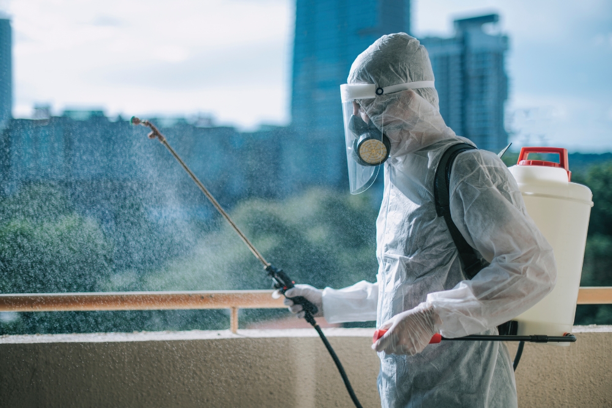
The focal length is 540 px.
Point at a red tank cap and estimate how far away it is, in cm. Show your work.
Position in the image: (543, 163)
Endpoints: (519, 154), (568, 163)
Size in the image = √((568 - 519)² + (163 - 154)²) = 50 px
Physical size ≈ 12.6 cm
Depth = focal length × physical size / size in the image = 540 × 12.6 / 50 = 136.1 cm
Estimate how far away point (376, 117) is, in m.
1.302
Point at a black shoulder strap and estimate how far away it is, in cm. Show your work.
Position in the image: (445, 208)
Endpoints: (444, 152), (467, 278)
Size in the image = √((467 - 444)² + (278 - 152)²) = 128 px
Physical size ≈ 27.8 cm
Depth = focal length × physical size / size in the image = 540 × 27.8 / 128 = 117.3 cm
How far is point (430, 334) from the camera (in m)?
1.112
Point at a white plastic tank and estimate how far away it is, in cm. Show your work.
Position in the image: (560, 233)
Endpoints: (551, 147), (559, 344)
Size in the image = √((559 - 551)² + (344 - 147)²) = 197 px
Physical size ≈ 47.2 cm
Depth = focal length × physical size / size in the image = 540 × 47.2 / 197 = 129.4 cm
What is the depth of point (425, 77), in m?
1.298
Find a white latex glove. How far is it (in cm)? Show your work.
Position in the image: (408, 331)
Endpoints: (376, 350), (436, 313)
Size in the image = √((436 - 376)² + (350 - 313)²) = 70 px
Physical size ≈ 14.4 cm
Depth = focal length × physical size / size in the image = 540 × 14.4 / 70 = 111.1 cm
